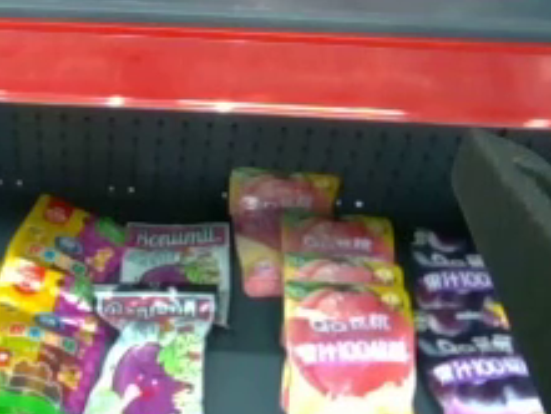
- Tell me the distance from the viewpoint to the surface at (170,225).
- 33.3 in.
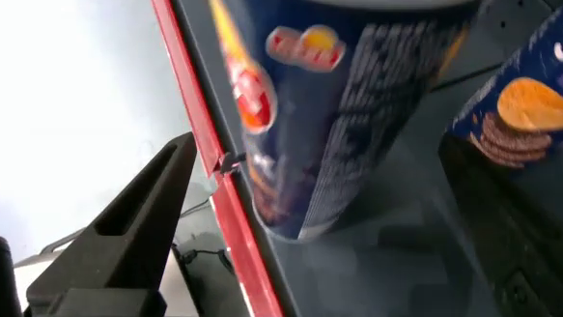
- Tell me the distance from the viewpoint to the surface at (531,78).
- 6.7 in.
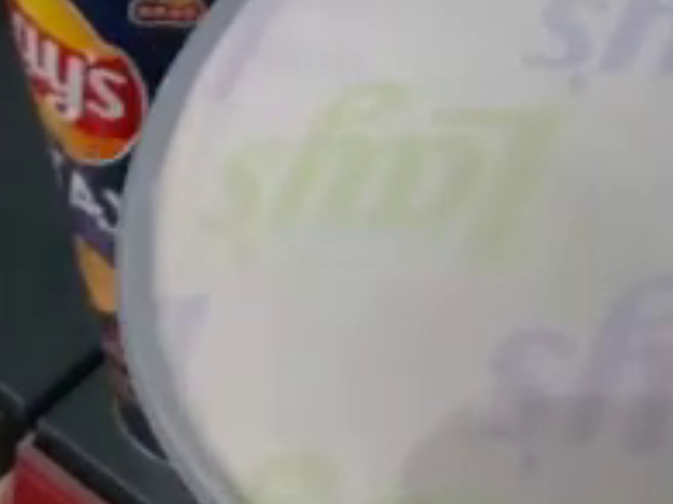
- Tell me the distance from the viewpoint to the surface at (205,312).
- 3.0 in.
